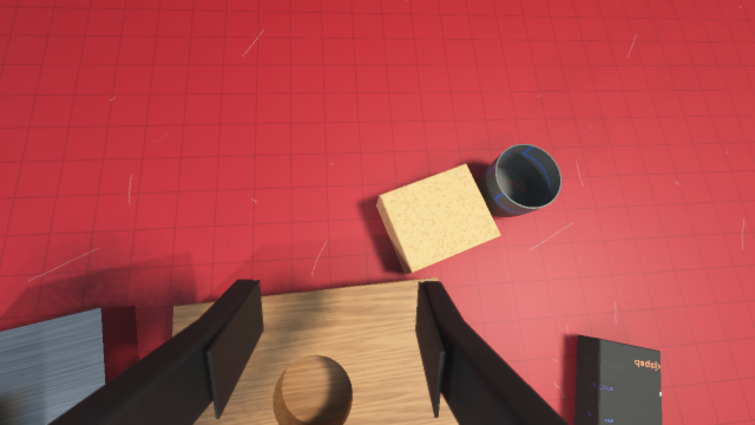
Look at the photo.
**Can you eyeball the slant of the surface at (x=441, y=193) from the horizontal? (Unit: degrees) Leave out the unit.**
0

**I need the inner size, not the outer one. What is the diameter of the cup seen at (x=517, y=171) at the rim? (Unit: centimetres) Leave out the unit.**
4.7

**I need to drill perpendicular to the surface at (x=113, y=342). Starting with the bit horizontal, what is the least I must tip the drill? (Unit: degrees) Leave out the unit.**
0

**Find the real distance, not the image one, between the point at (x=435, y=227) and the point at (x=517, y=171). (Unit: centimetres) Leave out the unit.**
9.8

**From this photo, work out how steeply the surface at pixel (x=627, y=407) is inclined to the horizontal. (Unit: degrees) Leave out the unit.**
0

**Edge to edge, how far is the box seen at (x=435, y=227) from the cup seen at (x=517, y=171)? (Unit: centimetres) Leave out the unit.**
0.8

